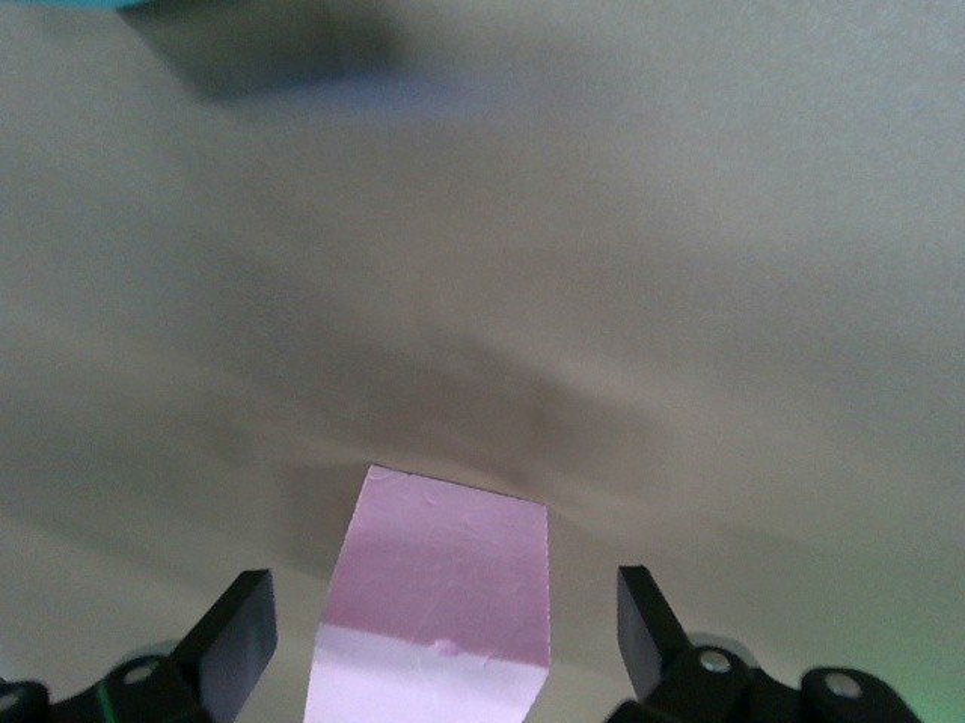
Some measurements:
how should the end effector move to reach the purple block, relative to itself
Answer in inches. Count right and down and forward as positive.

(-0.1, 0.3, -0.7)

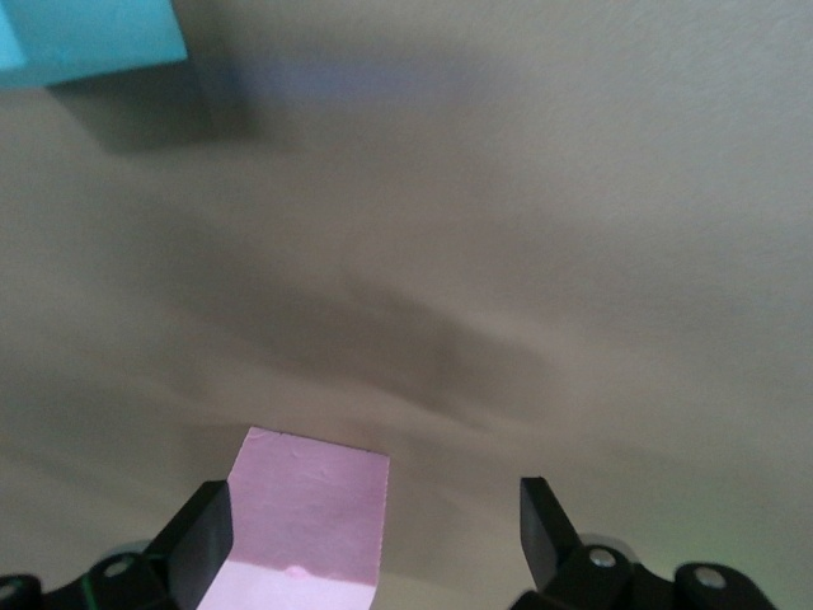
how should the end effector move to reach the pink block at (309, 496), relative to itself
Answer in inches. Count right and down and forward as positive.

(-1.1, 0.6, 0.9)

